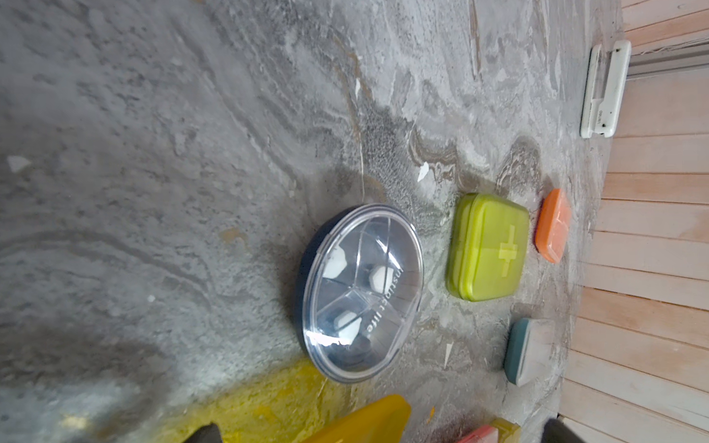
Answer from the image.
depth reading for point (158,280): 10.1 centimeters
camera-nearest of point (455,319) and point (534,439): Point (455,319)
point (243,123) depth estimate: 11.5 centimeters
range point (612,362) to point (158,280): 84.8 centimeters
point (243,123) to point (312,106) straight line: 3.0 centimeters
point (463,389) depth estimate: 26.1 centimeters
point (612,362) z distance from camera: 62.9 centimeters
